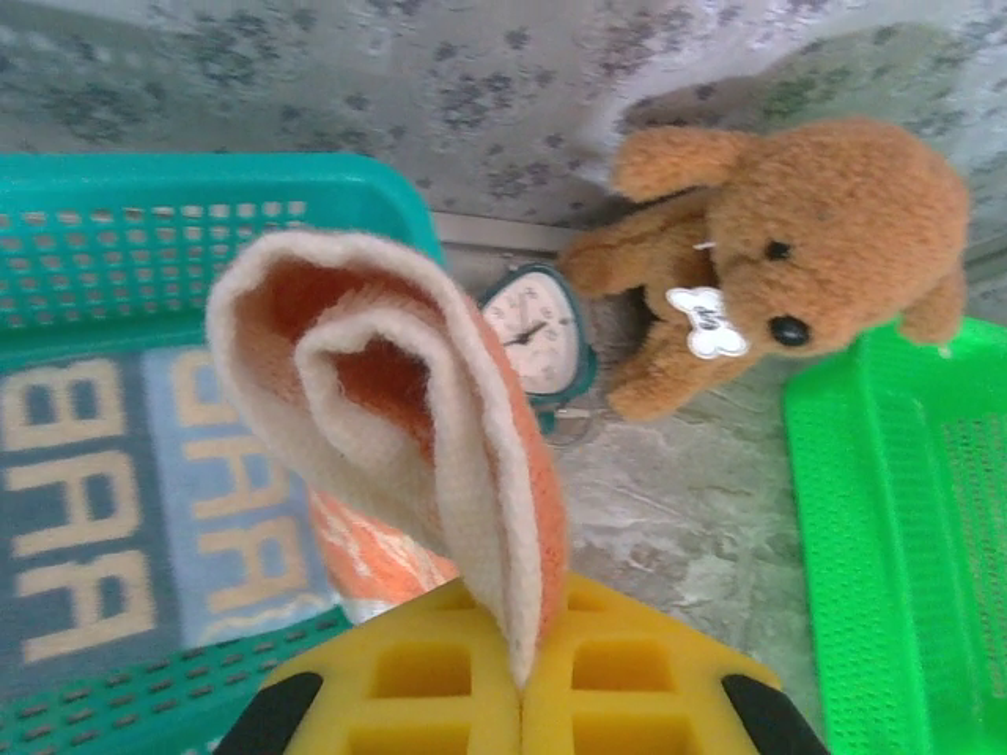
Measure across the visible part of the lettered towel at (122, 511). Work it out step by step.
Actual size: about 12.6 cm
Edges: (77, 360), (166, 657)
Size in the image = sqrt((166 - 77)^2 + (657 - 360)^2) = 310 px
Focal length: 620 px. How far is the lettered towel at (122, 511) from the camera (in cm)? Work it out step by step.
Distance = focal length * actual size / size in the image = 620 * 12.6 / 310 = 25.2 cm
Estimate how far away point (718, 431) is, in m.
0.47
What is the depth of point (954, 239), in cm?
28.1
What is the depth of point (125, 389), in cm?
25.7
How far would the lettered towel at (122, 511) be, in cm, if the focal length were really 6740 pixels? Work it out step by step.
Distance = focal length * actual size / size in the image = 6740 * 12.6 / 310 = 273.9 cm
